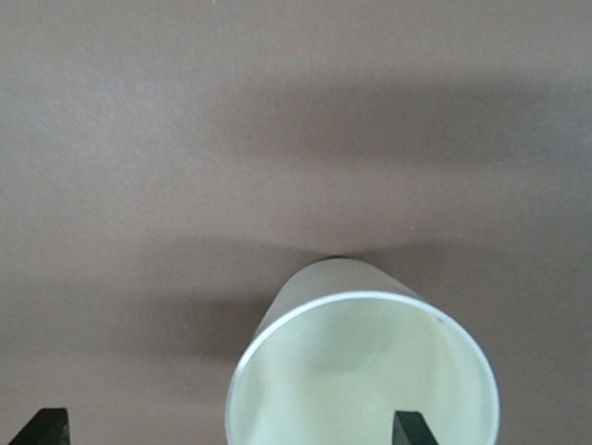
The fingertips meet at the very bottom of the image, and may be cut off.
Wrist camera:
**Question:** Say whether the cup at <350, 350> is less than 5 in from the pincer tips. Answer yes or no.
**Answer:** yes

